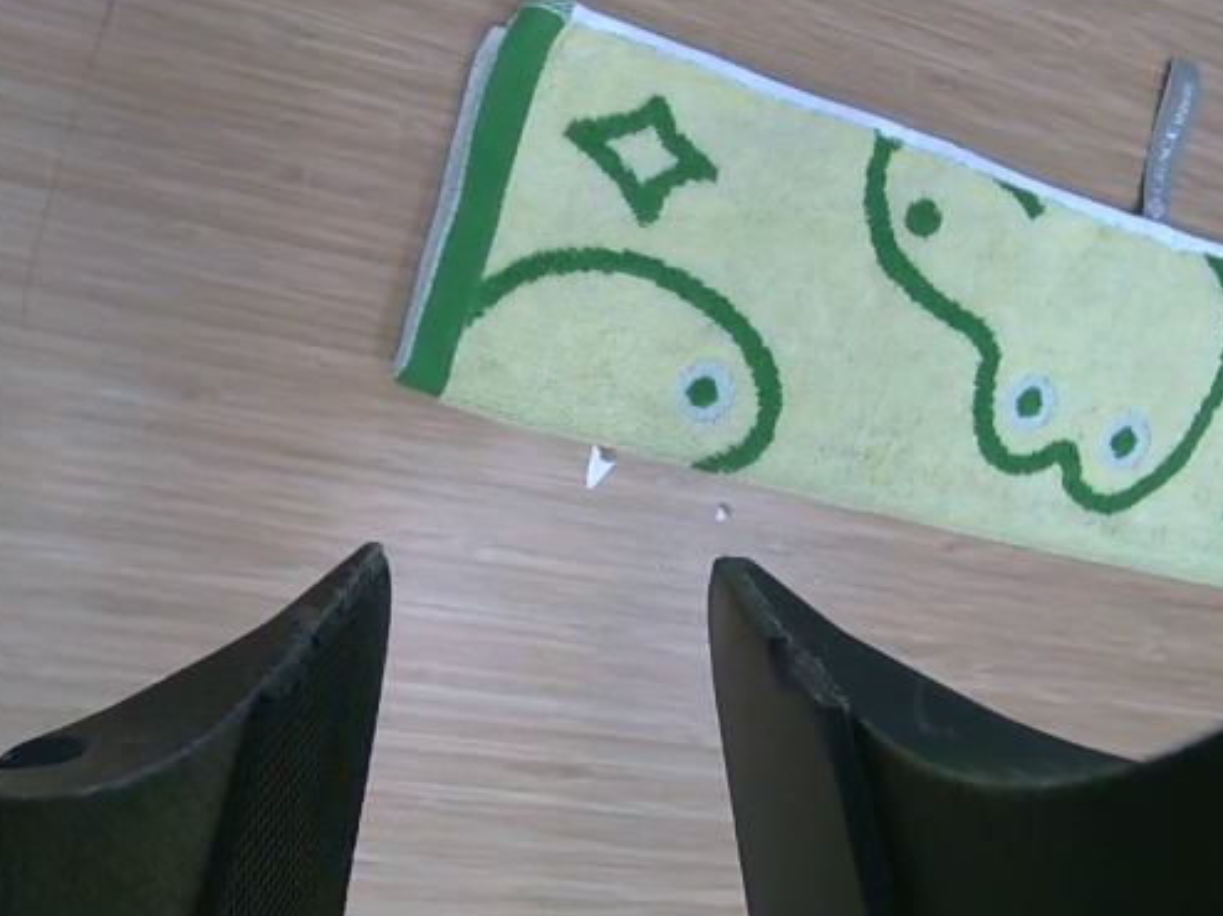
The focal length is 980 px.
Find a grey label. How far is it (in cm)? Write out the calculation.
Position in the image: (1179, 100)
Endpoints: (1148, 214), (1190, 61)
Size in the image = √((1190 - 1148)² + (214 - 61)²) = 159 px
True size ≈ 5.4 cm
Distance from the camera = focal length × true size / size in the image = 980 × 5.4 / 159 = 33.3 cm
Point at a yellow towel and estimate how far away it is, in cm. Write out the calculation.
Position in the image: (694, 261)
Endpoints: (876, 510), (966, 155)
Size in the image = √((966 - 876)² + (510 - 155)²) = 366 px
True size ≈ 12.2 cm
Distance from the camera = focal length × true size / size in the image = 980 × 12.2 / 366 = 32.7 cm
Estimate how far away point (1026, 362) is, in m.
0.339
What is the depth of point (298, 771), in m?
0.094
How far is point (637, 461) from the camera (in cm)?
32.1
